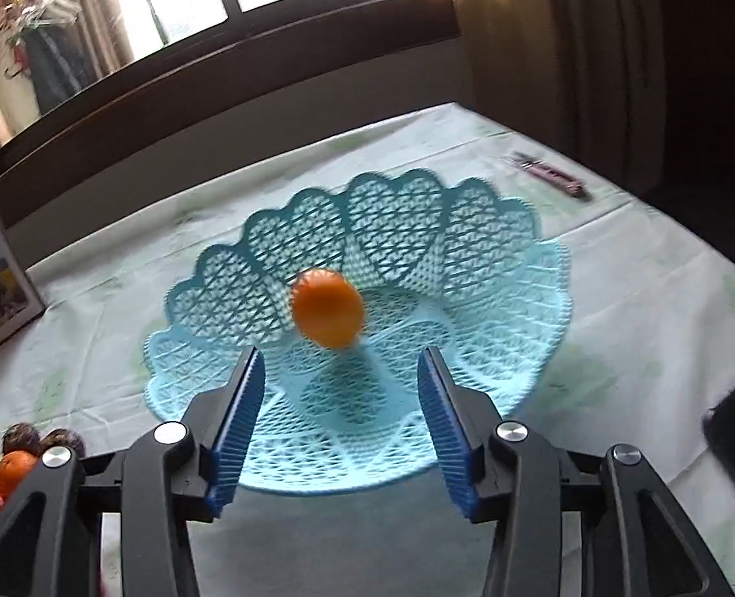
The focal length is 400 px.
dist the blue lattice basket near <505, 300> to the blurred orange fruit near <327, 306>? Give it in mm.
94 mm

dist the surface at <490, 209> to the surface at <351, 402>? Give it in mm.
132 mm

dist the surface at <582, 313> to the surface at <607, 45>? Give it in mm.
764 mm

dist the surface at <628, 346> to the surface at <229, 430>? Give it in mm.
195 mm

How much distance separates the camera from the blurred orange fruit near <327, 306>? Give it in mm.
212 mm

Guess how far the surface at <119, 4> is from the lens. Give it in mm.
1353 mm

